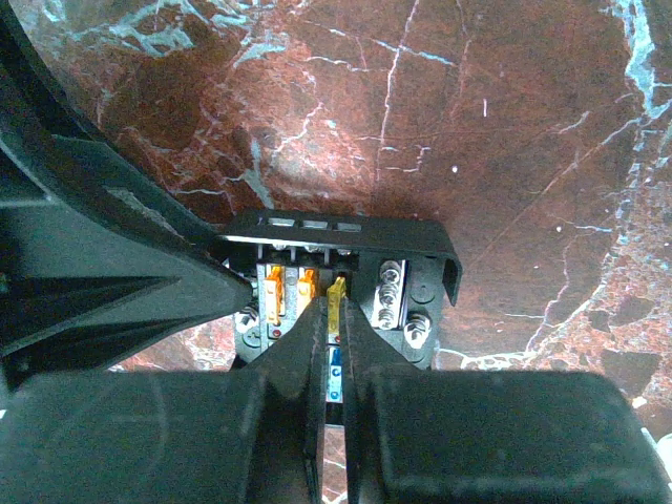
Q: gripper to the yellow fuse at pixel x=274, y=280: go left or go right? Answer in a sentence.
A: With the gripper as reference, the yellow fuse at pixel x=274, y=280 sits to the left.
